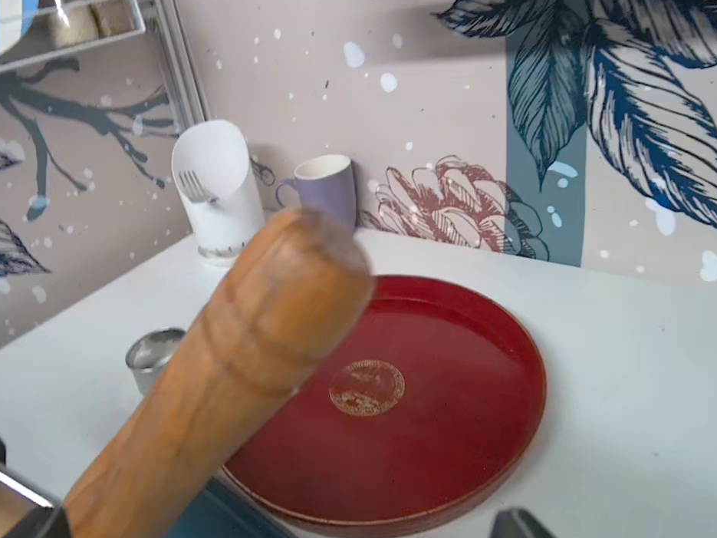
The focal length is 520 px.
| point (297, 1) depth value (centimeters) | 69.4 |
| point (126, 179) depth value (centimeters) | 82.8 |
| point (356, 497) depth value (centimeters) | 40.2 |
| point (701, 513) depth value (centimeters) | 37.7 |
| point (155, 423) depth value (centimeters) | 11.9 |
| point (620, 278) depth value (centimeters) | 60.0 |
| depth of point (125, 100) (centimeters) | 80.1 |
